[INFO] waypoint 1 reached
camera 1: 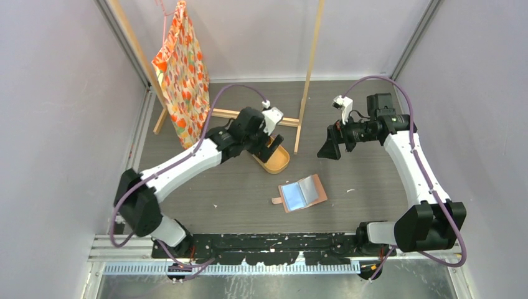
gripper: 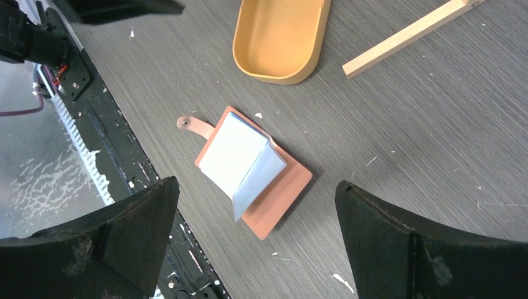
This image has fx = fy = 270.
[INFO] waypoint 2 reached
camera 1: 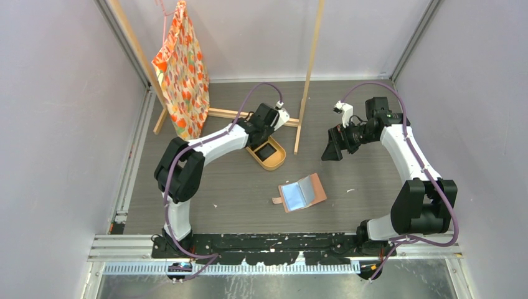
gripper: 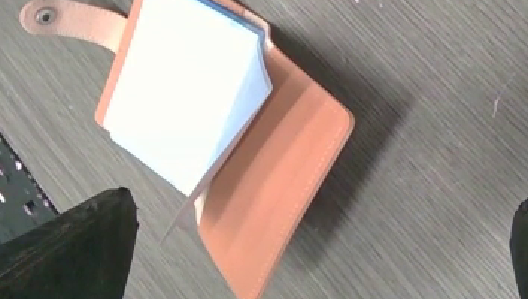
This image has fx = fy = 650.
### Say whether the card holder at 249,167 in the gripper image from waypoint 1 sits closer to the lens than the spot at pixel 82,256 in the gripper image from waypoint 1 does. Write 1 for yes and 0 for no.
0

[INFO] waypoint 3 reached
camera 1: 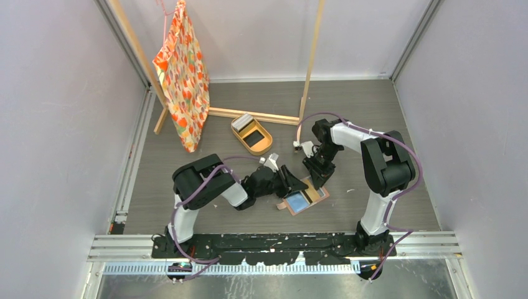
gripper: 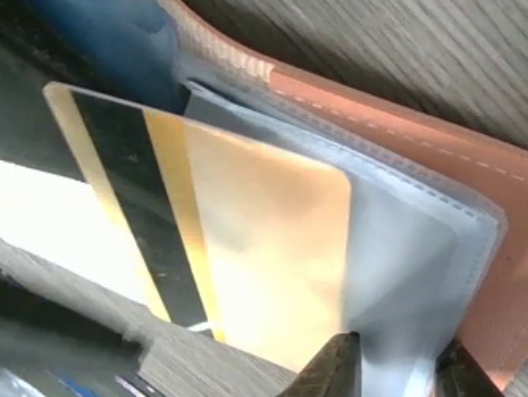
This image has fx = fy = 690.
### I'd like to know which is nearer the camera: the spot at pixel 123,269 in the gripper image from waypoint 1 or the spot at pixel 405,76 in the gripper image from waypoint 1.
The spot at pixel 123,269 in the gripper image from waypoint 1 is in front.

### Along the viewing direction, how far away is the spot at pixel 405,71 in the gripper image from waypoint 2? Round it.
It's 28 centimetres away.

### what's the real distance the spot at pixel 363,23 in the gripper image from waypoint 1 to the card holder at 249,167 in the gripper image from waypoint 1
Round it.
approx 22 centimetres

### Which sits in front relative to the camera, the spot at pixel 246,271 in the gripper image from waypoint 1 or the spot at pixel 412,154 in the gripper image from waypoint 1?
The spot at pixel 412,154 in the gripper image from waypoint 1.

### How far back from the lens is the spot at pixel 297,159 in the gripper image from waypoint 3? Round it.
11 centimetres from the camera.

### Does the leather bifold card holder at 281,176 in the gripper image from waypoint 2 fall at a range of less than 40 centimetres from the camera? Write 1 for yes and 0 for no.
1

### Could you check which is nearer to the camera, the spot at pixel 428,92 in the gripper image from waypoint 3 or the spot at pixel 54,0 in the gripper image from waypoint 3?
Pretty sure it's the spot at pixel 428,92 in the gripper image from waypoint 3.

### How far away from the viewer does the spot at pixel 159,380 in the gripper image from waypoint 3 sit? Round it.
Somewhere near 27 centimetres.

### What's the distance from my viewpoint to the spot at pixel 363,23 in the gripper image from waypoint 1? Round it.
Roughly 31 centimetres from the viewpoint.

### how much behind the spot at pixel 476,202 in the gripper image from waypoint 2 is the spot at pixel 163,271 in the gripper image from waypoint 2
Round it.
The spot at pixel 163,271 in the gripper image from waypoint 2 sits 10 centimetres further back.

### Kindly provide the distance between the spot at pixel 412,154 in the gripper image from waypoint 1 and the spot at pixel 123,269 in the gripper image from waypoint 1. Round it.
My estimate is 30 centimetres.

